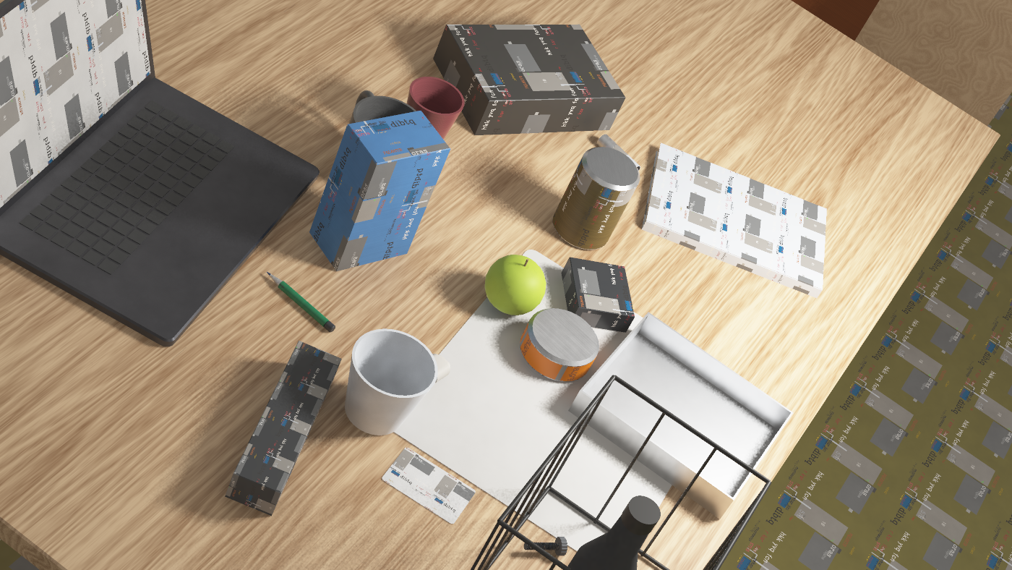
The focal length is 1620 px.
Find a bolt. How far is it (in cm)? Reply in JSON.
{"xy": [555, 546], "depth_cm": 162.4}
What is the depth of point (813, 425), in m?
3.057
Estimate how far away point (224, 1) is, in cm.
206.7
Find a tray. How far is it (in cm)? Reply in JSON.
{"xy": [693, 401], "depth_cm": 184.5}
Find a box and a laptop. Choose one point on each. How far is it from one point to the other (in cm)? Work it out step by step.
Box: pixel (378, 189), depth ≈ 172.7 cm
Laptop: pixel (126, 169), depth ≈ 178.5 cm
Difference across the image ≈ 28.4 cm
Depth difference = 178.5 − 172.7 = 5.8 cm
Distance = √(difference across the image² + depth difference²) = √(28.4² + 5.8²) = 29.0 cm
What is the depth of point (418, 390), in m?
1.664
